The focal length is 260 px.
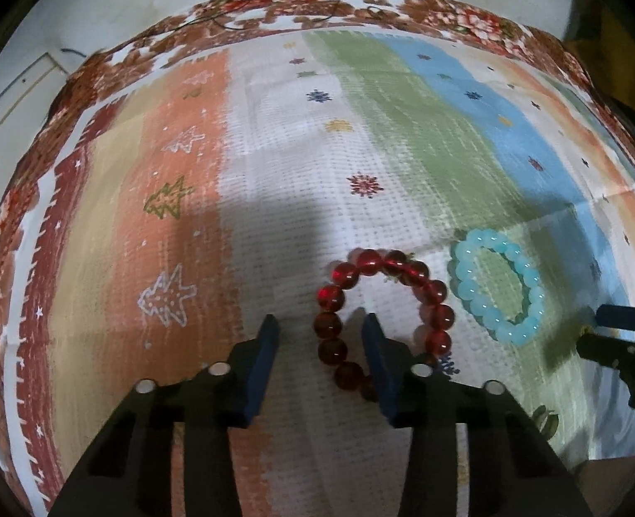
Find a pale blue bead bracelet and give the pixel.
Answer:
(467,277)

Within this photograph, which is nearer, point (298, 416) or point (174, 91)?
point (298, 416)

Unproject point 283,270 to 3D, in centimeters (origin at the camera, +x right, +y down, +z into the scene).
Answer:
(-1.7, 0.6, 13.0)

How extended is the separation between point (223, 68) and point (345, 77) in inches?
6.51

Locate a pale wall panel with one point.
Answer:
(20, 85)

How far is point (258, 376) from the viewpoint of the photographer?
0.268 ft

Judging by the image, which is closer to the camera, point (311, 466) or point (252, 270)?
point (311, 466)

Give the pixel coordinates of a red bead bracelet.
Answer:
(435, 314)

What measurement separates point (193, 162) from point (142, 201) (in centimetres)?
4.9

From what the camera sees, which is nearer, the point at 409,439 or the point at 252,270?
the point at 409,439

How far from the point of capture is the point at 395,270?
0.406 ft

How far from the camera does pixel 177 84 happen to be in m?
0.245

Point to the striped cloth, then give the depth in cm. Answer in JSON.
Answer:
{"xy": [273, 173], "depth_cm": 15.9}

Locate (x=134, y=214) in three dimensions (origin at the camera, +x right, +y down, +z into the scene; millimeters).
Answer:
(-134, -32, 151)

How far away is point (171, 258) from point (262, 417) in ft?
0.333

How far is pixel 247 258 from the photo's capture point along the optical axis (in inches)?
5.24

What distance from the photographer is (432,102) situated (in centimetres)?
20.3

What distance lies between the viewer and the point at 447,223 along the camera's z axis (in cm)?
14.1

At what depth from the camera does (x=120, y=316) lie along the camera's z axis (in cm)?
11.8

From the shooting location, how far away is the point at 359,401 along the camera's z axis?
101mm

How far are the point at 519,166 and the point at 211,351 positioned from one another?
273mm
